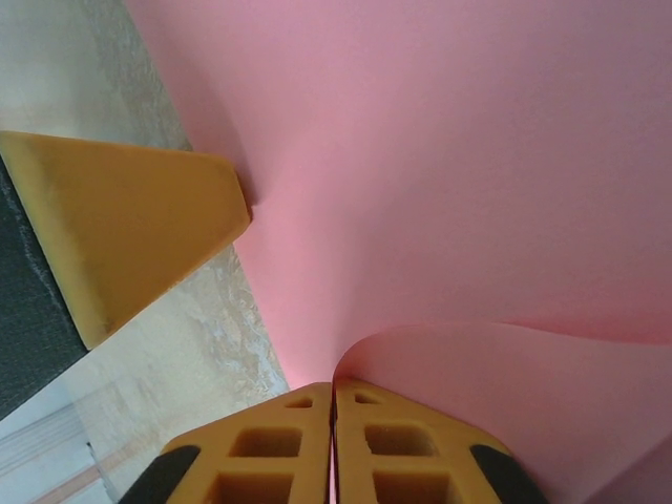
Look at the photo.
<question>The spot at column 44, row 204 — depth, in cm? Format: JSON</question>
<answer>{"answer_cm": 6.1}</answer>
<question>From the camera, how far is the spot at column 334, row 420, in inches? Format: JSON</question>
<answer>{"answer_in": 3.1}</answer>
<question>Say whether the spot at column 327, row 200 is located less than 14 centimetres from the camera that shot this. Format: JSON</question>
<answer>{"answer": true}</answer>
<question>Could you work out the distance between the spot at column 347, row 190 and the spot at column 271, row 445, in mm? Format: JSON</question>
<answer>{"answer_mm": 47}</answer>
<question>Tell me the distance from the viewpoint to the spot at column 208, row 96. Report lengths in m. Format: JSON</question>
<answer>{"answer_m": 0.092}</answer>
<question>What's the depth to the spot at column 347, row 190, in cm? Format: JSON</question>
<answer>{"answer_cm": 7.1}</answer>
